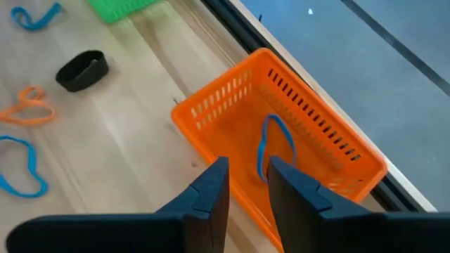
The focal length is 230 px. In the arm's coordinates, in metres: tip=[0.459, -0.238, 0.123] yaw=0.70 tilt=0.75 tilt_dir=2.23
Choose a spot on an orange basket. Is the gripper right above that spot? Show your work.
Orange basket: at (210, 115)
Where the gripper would land: (239, 186)
Offset right in the picture ≈ -0.026 m
Offset up in the picture ≈ 0.075 m
Picture right, in the arm's axes = (cos(yaw), sin(yaw)) = (cos(0.70), sin(0.70)) = (0.765, 0.644)
Picture up, in the arm's axes = (-sin(yaw), cos(yaw)) = (-0.644, 0.765)
Move = offset right * picture right + offset up * picture up = -0.026 * (0.765, 0.644) + 0.075 * (-0.644, 0.765) = (-0.068, 0.041) m
Goal = tip + move = (0.459, -0.238) + (-0.068, 0.041) = (0.391, -0.197) m
Distance to move = sqrt((-0.068)^2 + 0.041^2) = 0.079 m
Lined up (within 0.02 m)? 0.079 >= 0.02, so no
